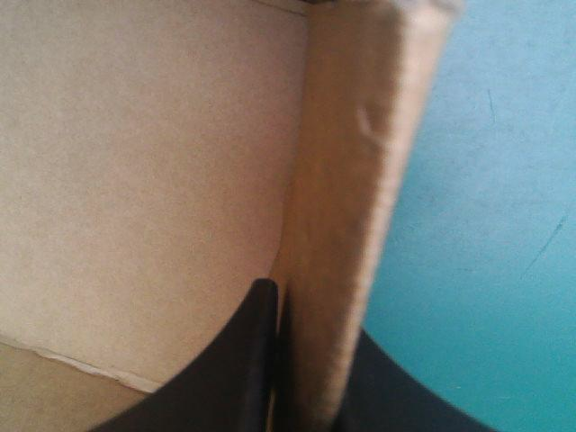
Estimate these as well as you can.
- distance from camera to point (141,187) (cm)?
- about 17.4 centimeters
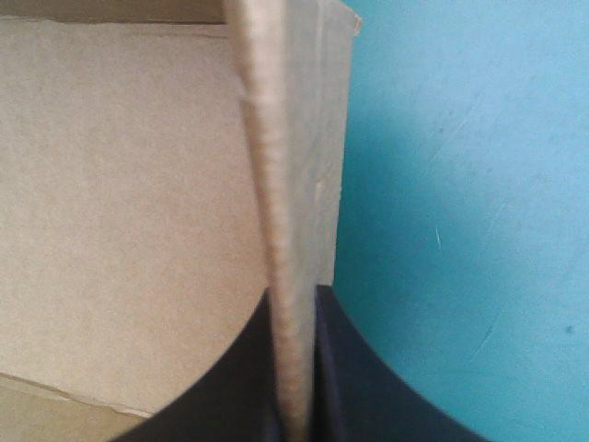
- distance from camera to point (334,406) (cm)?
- about 6.9 centimeters
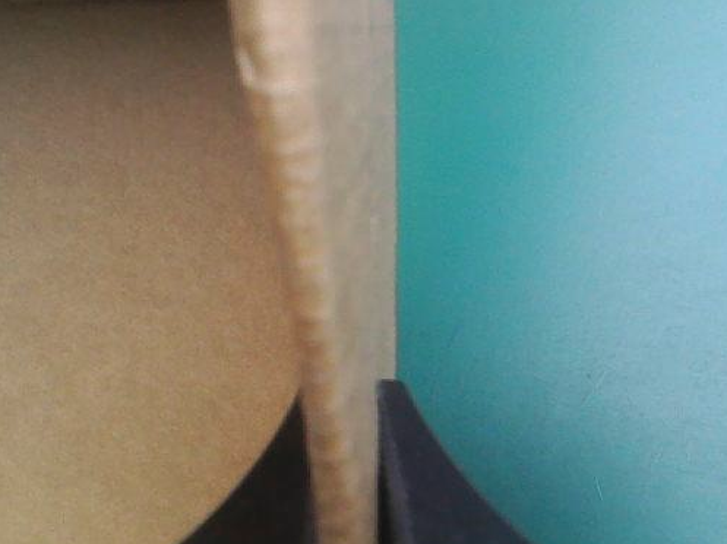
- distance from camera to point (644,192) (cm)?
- about 41.5 centimeters
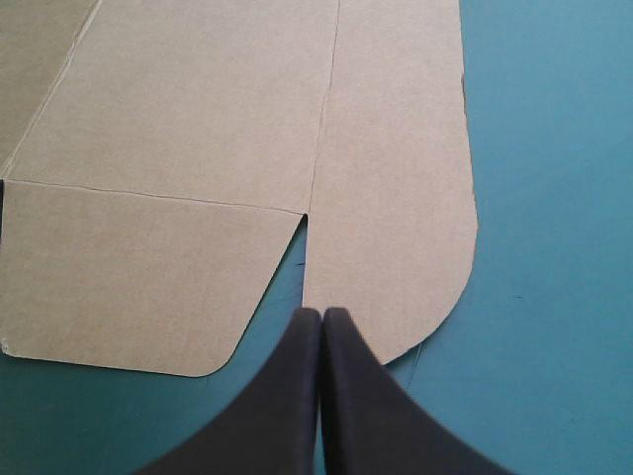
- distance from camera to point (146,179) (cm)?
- about 28.9 centimeters
